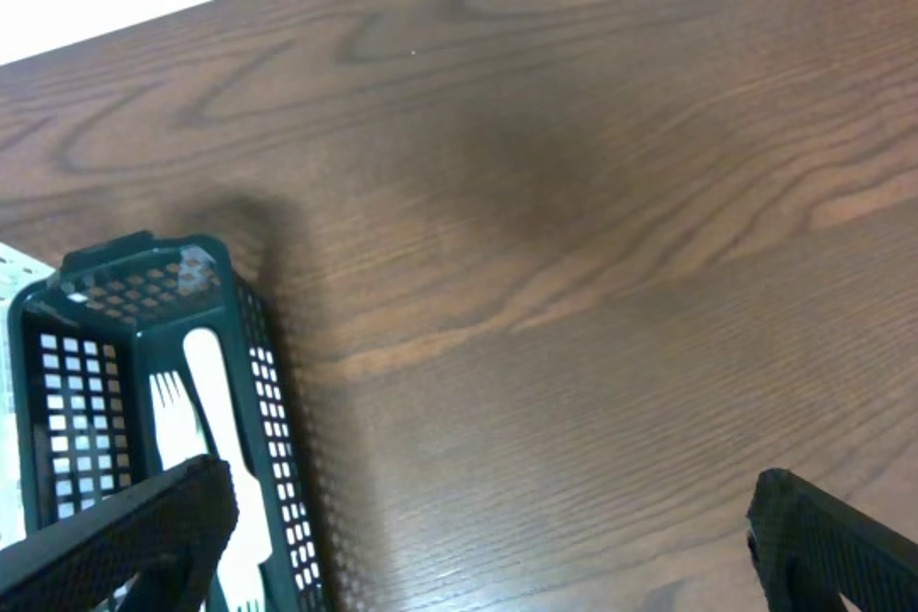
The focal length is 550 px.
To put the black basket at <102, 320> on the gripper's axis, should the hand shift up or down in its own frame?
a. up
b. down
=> b. down
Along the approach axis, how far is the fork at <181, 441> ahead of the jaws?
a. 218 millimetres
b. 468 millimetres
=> a. 218 millimetres
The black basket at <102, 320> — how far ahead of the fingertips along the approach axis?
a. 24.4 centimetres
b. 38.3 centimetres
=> a. 24.4 centimetres
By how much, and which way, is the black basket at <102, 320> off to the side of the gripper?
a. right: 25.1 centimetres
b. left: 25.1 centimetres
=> b. left: 25.1 centimetres
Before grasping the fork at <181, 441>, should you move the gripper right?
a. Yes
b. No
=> b. No
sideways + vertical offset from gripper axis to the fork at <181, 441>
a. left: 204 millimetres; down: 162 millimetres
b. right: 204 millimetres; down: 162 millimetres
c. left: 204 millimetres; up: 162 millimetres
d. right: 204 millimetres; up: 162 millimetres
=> a. left: 204 millimetres; down: 162 millimetres
